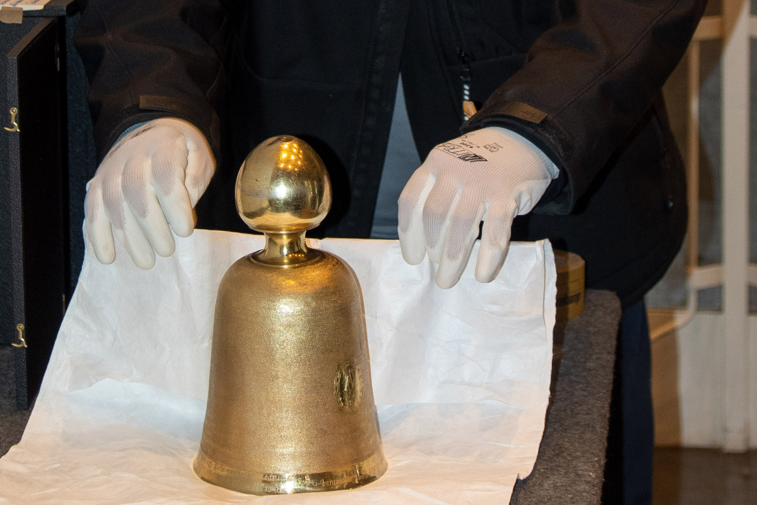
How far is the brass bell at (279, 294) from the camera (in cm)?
218.2
